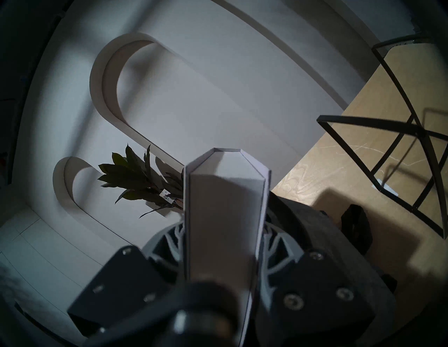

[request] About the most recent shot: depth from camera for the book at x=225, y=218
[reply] Its depth is about 88 millimeters.
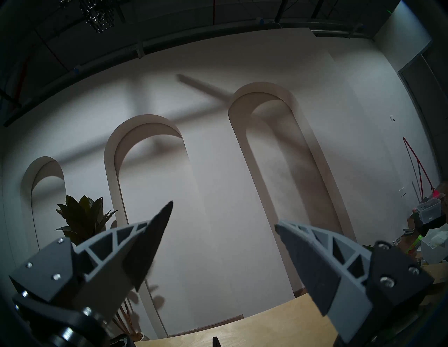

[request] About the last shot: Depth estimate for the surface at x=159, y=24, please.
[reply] Looks like 2878 millimeters.
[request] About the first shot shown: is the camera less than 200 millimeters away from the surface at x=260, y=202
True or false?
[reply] true
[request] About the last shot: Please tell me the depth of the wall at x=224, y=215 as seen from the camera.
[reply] 1496 millimeters, roughly.
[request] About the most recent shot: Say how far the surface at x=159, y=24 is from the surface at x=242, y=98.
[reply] They're about 2698 millimeters apart.
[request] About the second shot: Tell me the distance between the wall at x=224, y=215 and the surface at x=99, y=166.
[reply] I'd say 1273 millimeters.
